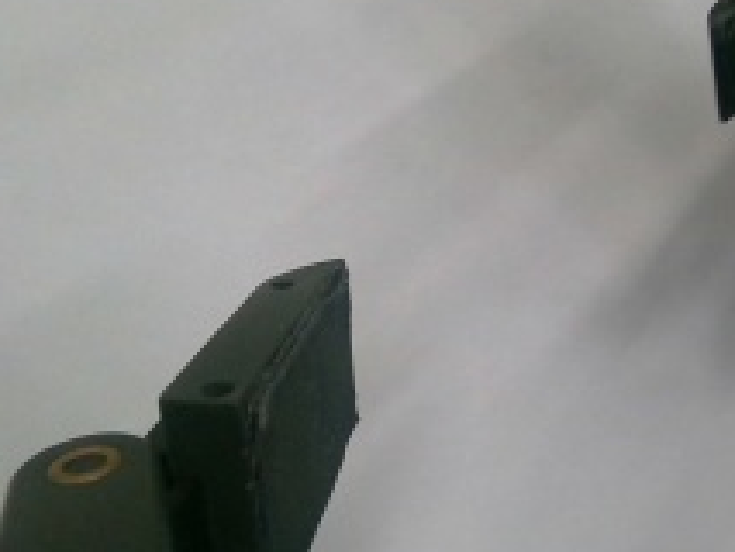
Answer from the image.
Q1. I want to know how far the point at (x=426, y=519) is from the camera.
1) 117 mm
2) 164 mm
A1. 2)

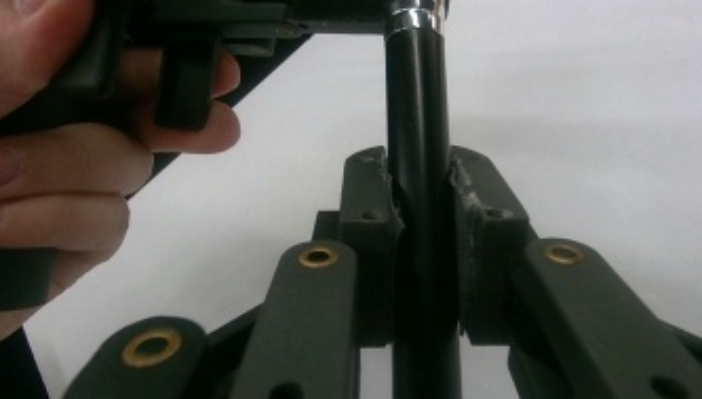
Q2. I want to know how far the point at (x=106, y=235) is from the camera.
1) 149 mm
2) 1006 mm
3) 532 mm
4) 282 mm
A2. 1)

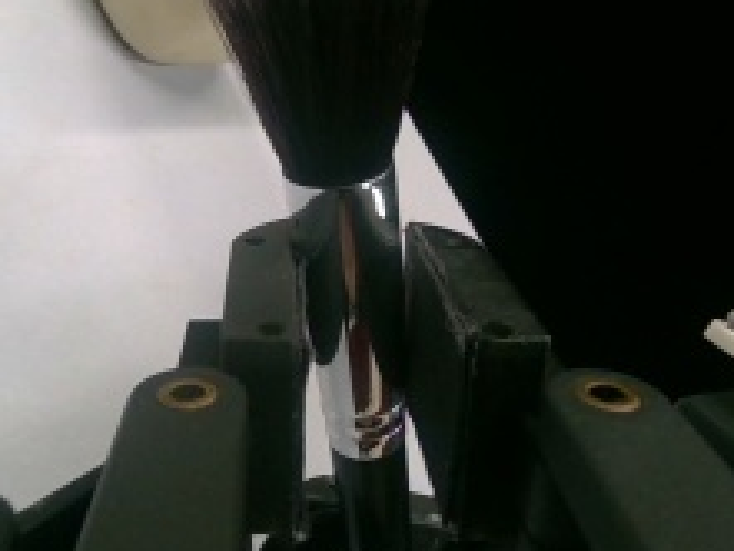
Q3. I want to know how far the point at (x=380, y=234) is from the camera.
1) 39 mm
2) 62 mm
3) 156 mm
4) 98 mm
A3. 4)

